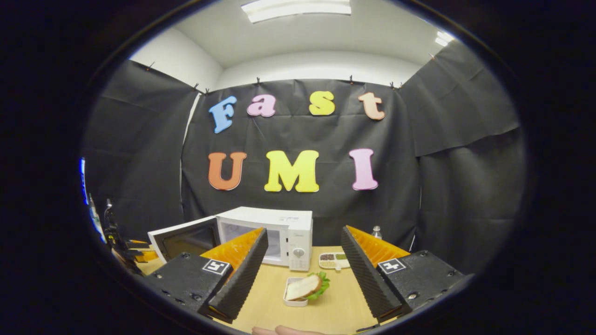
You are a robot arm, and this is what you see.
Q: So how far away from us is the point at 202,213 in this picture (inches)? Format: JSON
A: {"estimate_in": 34.2}
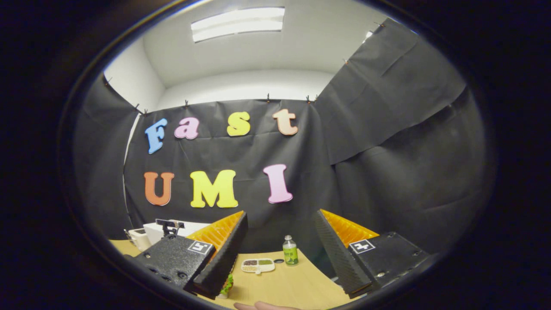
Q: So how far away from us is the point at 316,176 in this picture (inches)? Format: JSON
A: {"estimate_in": 37.2}
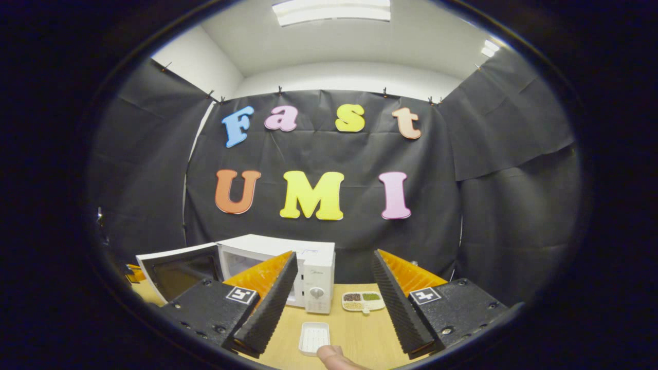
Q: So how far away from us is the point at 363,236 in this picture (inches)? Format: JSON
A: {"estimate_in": 32.7}
